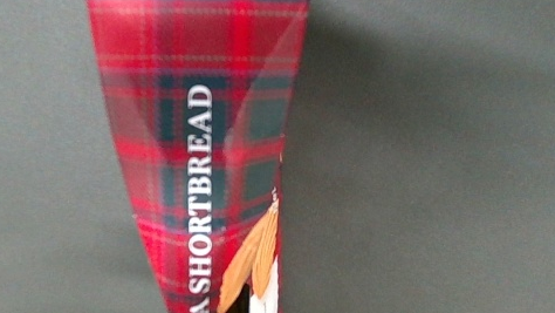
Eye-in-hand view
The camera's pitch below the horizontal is 71 degrees.
